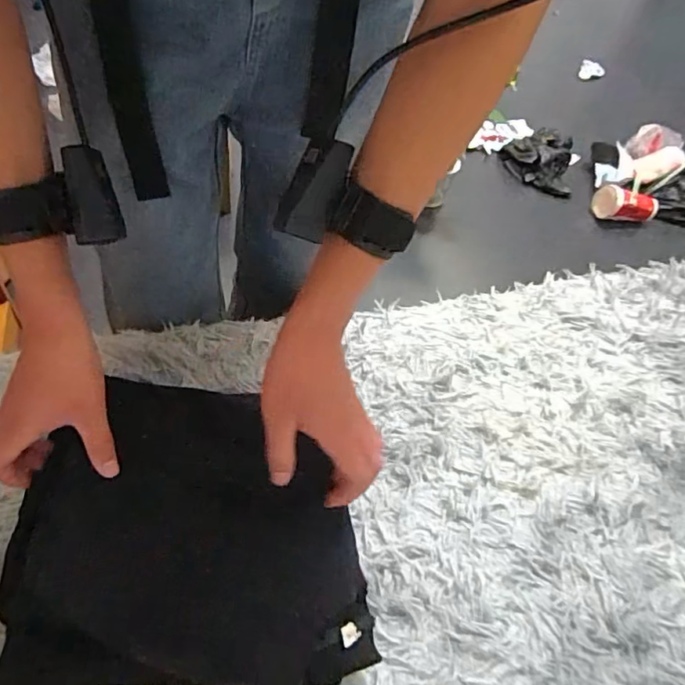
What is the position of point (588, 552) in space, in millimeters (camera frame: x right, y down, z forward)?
(220, 192, 549)

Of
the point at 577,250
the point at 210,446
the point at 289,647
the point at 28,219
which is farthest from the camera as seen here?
the point at 577,250

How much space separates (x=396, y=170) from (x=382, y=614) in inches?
14.43

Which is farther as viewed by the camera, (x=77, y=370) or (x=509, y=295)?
(x=509, y=295)

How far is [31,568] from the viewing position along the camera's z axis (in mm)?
390

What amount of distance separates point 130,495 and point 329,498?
164mm

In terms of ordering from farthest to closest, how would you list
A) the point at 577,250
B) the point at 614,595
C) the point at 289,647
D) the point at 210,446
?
the point at 577,250 → the point at 614,595 → the point at 210,446 → the point at 289,647

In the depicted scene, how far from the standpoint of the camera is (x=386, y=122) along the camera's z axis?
0.369 meters

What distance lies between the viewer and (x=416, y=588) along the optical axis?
1.648 ft

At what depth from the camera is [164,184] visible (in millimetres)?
485

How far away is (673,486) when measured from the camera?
0.595 m

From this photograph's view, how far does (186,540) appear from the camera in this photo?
1.465ft

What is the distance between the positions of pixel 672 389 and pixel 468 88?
1.549 ft

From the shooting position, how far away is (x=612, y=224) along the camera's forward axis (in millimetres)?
1522

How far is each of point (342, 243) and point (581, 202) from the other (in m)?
1.365

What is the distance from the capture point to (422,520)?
53.7 centimetres

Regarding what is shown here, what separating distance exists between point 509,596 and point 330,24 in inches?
19.80

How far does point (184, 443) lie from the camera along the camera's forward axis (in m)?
0.467

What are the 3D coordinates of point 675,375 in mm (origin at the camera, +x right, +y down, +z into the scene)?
(367, 34, 675)

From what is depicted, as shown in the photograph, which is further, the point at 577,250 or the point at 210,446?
the point at 577,250

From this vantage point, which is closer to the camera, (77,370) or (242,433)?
(77,370)

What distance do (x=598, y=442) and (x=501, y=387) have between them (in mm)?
107

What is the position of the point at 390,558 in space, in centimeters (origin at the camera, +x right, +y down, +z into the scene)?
(3.9, 19.3, 51.1)
